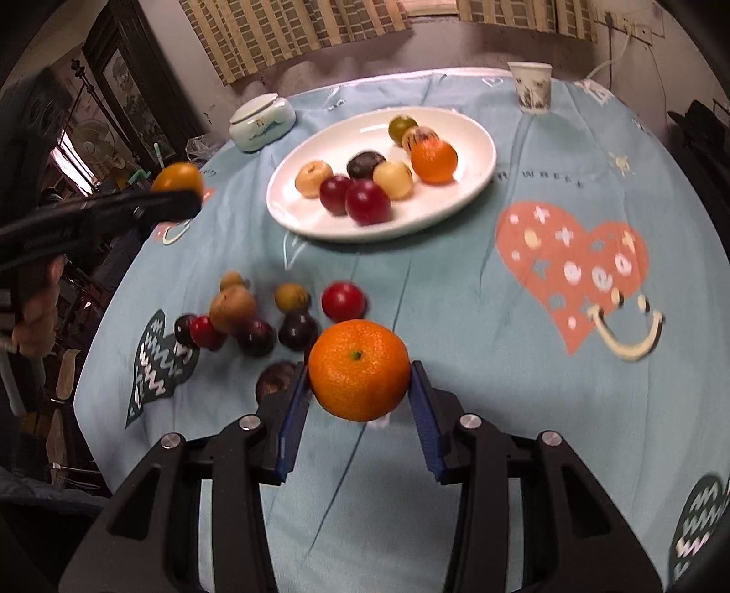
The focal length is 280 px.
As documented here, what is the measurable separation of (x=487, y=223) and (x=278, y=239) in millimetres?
204

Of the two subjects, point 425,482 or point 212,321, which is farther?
point 212,321

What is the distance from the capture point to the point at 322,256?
0.245 metres

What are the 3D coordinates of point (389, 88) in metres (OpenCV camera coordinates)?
(0.056, -0.422, 0.449)

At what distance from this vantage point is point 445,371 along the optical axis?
171mm

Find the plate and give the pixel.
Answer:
[475,183]

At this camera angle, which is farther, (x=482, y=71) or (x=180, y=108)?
(x=180, y=108)

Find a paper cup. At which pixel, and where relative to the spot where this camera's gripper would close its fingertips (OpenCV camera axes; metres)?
(532,87), offset (0.243, -0.338, 0.129)

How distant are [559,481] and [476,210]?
0.226m

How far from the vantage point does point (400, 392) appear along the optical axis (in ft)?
0.341

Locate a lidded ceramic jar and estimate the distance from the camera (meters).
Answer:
[261, 121], 0.406 meters

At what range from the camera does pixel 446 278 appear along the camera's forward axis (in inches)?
7.96

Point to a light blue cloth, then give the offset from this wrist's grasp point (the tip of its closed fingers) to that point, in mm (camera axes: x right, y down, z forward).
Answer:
(502, 319), offset (95, -22, 46)

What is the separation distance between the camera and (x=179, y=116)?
106.0 cm

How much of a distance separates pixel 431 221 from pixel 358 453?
0.175m

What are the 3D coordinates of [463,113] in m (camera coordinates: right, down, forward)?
(0.150, -0.273, 0.329)

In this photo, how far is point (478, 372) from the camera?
0.164 m

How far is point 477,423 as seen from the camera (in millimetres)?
71

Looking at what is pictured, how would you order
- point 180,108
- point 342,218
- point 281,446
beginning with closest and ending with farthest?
point 281,446
point 342,218
point 180,108

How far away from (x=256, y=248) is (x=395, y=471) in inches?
9.86

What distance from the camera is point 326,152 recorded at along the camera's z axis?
338 mm
